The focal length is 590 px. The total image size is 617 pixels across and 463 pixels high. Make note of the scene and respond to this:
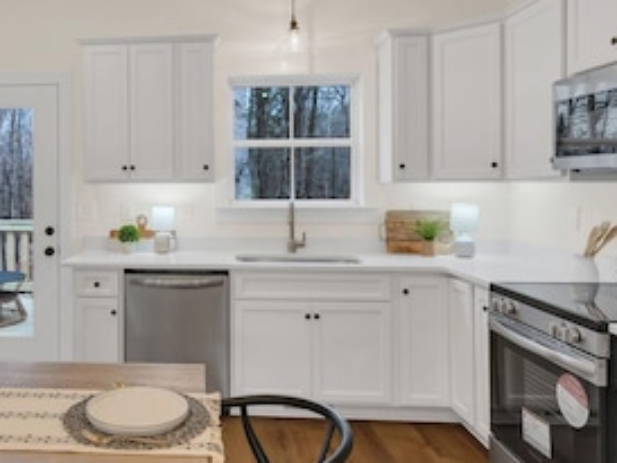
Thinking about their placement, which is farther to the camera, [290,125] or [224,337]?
[290,125]

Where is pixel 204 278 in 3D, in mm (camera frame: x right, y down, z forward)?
(-625, 272, 3395)

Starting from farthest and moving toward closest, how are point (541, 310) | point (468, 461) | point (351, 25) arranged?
1. point (351, 25)
2. point (468, 461)
3. point (541, 310)

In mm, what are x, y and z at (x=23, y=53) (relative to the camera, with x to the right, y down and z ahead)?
(-1968, -1237, 3639)

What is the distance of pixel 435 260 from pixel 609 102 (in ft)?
4.45

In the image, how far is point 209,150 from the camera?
3.69m

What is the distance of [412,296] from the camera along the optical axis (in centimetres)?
361

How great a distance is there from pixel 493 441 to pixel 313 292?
1.09 metres

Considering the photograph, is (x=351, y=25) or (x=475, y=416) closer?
(x=475, y=416)

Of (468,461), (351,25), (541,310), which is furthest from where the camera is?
(351,25)

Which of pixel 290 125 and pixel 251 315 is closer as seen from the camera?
pixel 251 315

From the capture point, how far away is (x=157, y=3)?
377 centimetres

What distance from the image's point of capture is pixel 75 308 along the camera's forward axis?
3.32 meters

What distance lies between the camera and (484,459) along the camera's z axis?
338cm

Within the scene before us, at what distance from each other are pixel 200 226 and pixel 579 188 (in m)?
2.16

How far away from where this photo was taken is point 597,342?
7.58 feet

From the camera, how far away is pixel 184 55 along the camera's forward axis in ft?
11.7

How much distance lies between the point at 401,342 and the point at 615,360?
1413 mm

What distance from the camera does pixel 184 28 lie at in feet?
12.5

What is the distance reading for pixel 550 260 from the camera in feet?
12.2

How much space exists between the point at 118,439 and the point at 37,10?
11.1ft

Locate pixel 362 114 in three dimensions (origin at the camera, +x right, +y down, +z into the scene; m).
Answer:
(0.32, -0.80, 4.10)

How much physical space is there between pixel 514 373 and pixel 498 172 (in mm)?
1271
